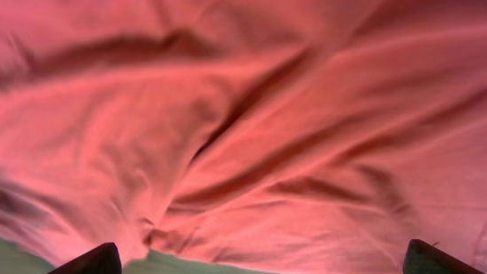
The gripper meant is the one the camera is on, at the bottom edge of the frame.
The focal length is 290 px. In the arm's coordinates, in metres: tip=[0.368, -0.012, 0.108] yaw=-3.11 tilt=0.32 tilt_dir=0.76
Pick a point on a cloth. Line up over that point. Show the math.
Cloth: at (267, 136)
Spot straight below the gripper: (305, 104)
Offset right in the image ~ -0.026 m
Offset up in the image ~ -0.029 m
Image right, in the arm's axes = (cos(yaw), sin(yaw)) = (cos(-3.11), sin(-3.11)) = (-1.000, -0.032)
Image up, in the arm's axes = (-sin(yaw), cos(yaw)) = (0.032, -1.000)
Move = offset right * image right + offset up * image up = -0.026 * (-1.000, -0.032) + (-0.029) * (0.032, -1.000) = (0.025, 0.030) m
Goal = tip + move = (0.368, -0.012) + (0.025, 0.030) = (0.393, 0.018) m
Distance to move = sqrt(0.025**2 + 0.030**2) = 0.039 m
Lined up to begin with (within 0.02 m)? 0.039 >= 0.02, so no
